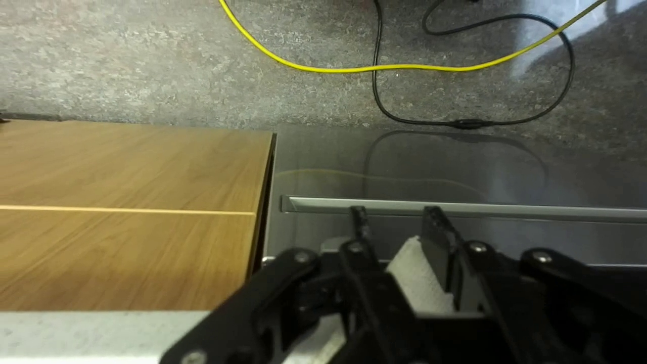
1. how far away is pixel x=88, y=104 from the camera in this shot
89.5 cm
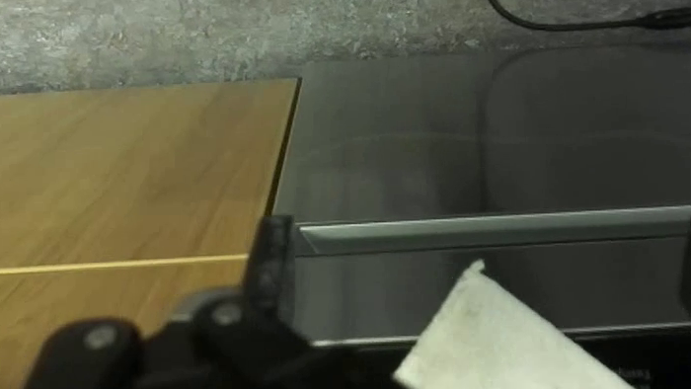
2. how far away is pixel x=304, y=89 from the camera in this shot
74.6 cm
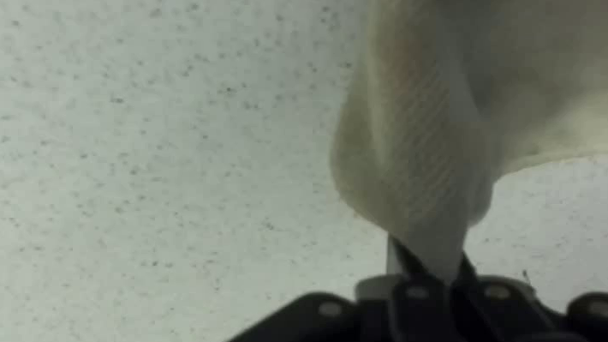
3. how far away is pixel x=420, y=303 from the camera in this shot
12.3 cm
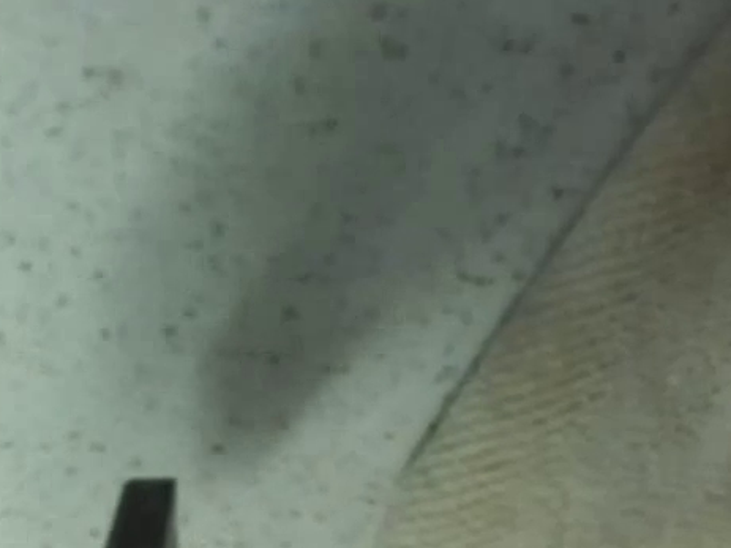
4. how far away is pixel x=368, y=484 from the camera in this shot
18.4 cm
